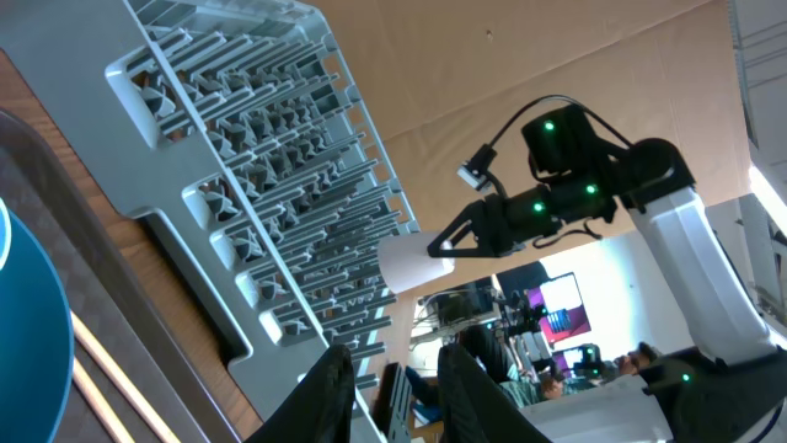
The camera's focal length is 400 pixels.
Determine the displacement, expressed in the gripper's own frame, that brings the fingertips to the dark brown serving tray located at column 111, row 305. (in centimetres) It's 20.1 cm left, 10.4 cm down and 15.4 cm forward.
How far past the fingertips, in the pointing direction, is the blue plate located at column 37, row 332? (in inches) 3.4 in forward.
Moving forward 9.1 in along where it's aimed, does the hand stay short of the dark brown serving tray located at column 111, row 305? No
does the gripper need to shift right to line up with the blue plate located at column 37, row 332 No
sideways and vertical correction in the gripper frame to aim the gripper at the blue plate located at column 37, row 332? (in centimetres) The in-plane displacement from the gripper axis to the blue plate located at column 37, row 332 amounts to 18.5 cm left and 6.9 cm down.
